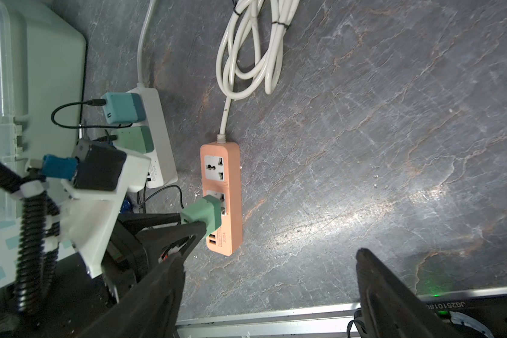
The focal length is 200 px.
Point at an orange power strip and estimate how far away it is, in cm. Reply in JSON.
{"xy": [219, 155], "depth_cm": 28.9}
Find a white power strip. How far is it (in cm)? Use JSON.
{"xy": [162, 175], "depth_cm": 34.4}
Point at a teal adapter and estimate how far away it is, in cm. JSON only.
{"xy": [124, 107], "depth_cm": 30.4}
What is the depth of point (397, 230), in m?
0.234
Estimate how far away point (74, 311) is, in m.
0.161
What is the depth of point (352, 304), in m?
0.272
